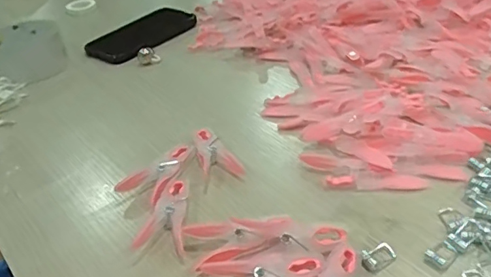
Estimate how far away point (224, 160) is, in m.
0.434
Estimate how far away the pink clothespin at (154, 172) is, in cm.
41.7
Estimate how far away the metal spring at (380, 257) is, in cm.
32.7
